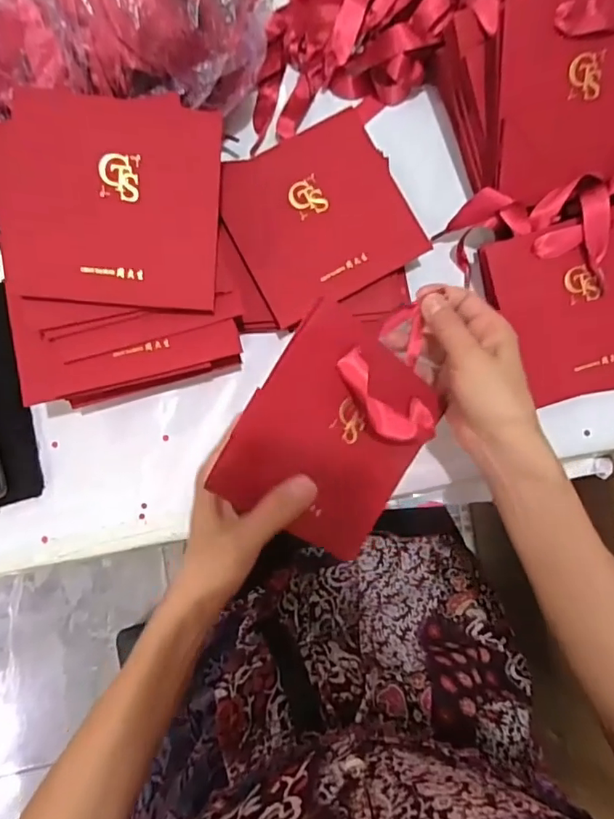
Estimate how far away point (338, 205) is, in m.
0.43
